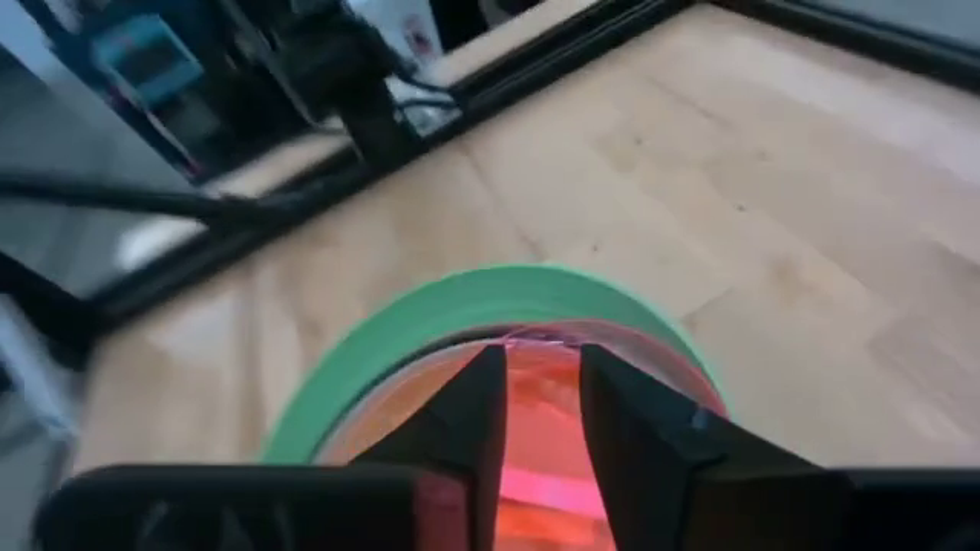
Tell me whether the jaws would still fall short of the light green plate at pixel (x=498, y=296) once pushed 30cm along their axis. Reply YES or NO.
NO
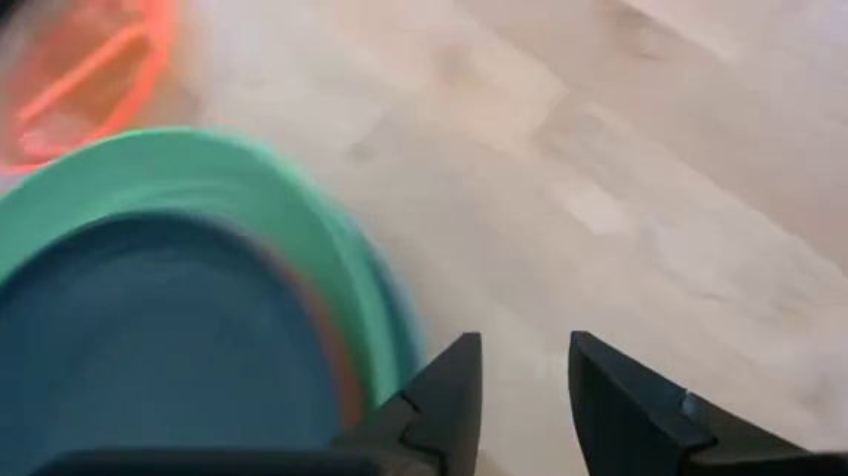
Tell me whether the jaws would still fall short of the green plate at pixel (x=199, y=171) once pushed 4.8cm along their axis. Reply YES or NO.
YES
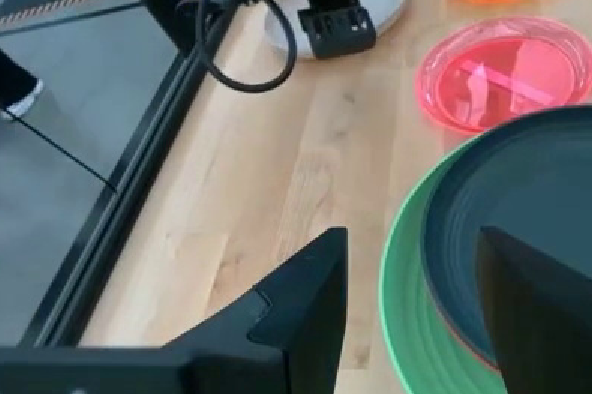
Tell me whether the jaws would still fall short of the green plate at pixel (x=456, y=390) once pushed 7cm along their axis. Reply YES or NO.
YES
